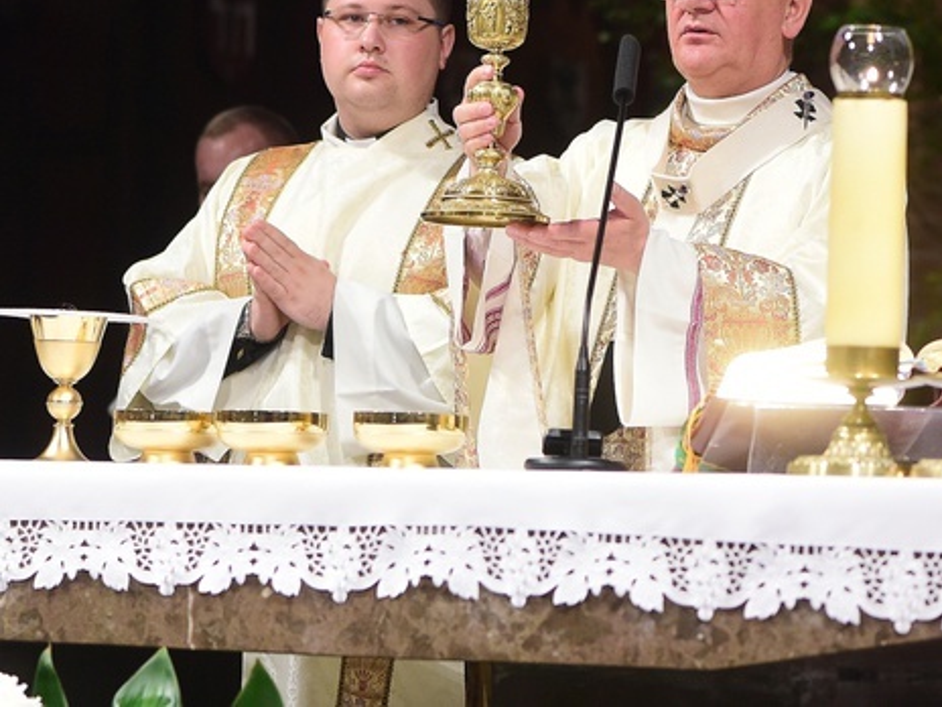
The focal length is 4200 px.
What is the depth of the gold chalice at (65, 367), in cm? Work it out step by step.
Endpoints: (68, 312), (67, 461)
Physical size: about 21.8 cm
Size in pixels = sqrt((68 - 67)^2 + (461 - 312)^2) = 149 px
Depth = focal length * physical size / size in pixels = 4200 * 21.8 / 149 = 614.5 cm
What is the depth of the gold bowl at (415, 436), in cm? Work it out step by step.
Endpoints: (354, 437), (465, 437)
Physical size: about 15.0 cm
Size in pixels = 465 - 354 = 111 px
Depth = focal length * physical size / size in pixels = 4200 * 15.0 / 111 = 567.6 cm
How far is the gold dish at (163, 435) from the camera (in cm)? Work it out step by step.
Endpoints: (113, 434), (213, 437)
Physical size: about 14.1 cm
Size in pixels = sqrt((213 - 113)^2 + (437 - 434)^2) = 100 px
Depth = focal length * physical size / size in pixels = 4200 * 14.1 / 100 = 592.2 cm
